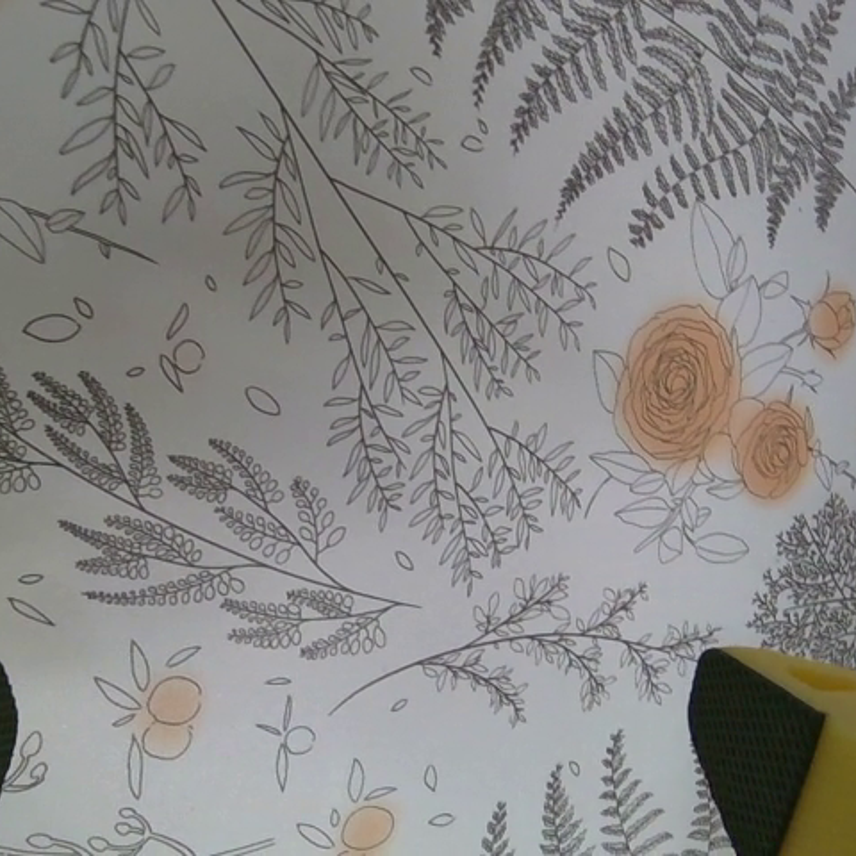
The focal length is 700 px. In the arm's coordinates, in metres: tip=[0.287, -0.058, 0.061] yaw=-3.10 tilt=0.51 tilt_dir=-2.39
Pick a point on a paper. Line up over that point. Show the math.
Paper: at (339, 384)
Where the gripper would land: (251, 574)
Gap right in the picture ≈ 0.020 m
Gap up in the picture ≈ 0.037 m
Picture right, in the arm's axes = (cos(yaw), sin(yaw)) = (cos(-3.10), sin(-3.10)) = (-0.999, -0.042)
Picture up, in the arm's axes = (-sin(yaw), cos(yaw)) = (0.042, -0.999)
Move = gap right * picture right + gap up * picture up = 0.020 * (-0.999, -0.042) + 0.037 * (0.042, -0.999) = (-0.018, -0.038) m
Goal = tip + move = (0.287, -0.058) + (-0.018, -0.038) = (0.269, -0.096) m
Length of the move = sqrt((-0.018)^2 + (-0.038)^2) = 0.042 m
Lined up to begin with (within 0.02 m)? 0.042 >= 0.02, so no
